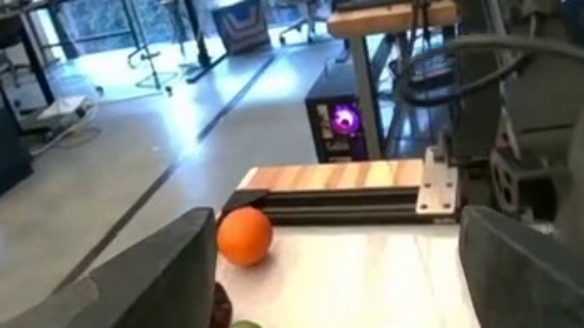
what is distance of the surface at x=14, y=267 to the camera
Answer in inches. Answer: The surface at x=14, y=267 sits about 101.3 inches away.
Tell me which of the surface at x=274, y=197 and the surface at x=551, y=247 sits nearer to the lens. Answer: The surface at x=551, y=247, by the look of it.
Estimate depth: the surface at x=531, y=124. Answer in inches. Answer: I'd estimate 11.7 inches.
From the surface at x=251, y=255, how far is the surface at x=551, y=247, in inches? Answer: ~25.1 inches
Less than 210 inches from the camera: is that where the surface at x=144, y=119 is? Answer: yes
